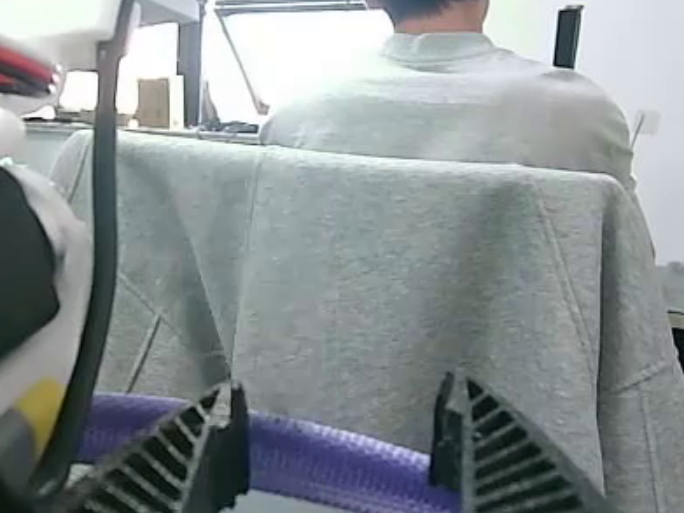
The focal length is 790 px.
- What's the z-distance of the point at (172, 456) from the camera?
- 112 mm.
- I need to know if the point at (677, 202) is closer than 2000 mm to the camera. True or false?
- True.
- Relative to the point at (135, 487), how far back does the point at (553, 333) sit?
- 500 mm.
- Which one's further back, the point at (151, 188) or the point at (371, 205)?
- The point at (151, 188).
